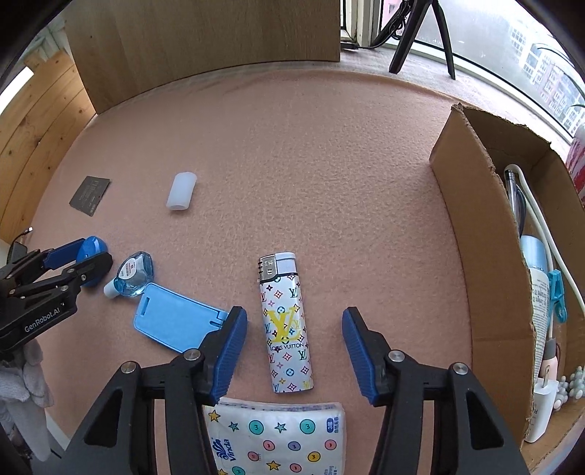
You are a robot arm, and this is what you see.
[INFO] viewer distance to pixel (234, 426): 9 centimeters
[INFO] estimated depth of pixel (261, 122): 19 centimeters
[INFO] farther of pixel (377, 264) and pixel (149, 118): pixel (149, 118)
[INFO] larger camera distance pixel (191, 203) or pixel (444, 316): pixel (191, 203)
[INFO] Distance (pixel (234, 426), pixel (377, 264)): 13 centimeters
